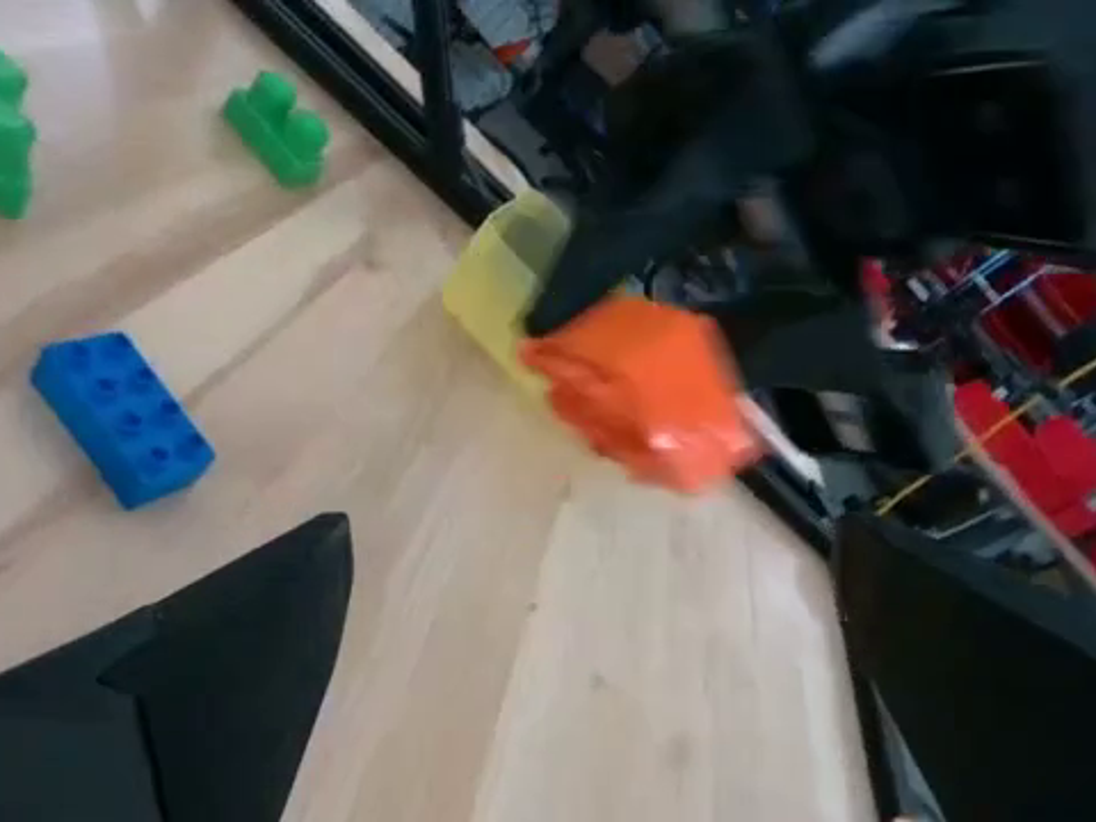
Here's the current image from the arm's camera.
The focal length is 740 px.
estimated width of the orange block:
35 mm
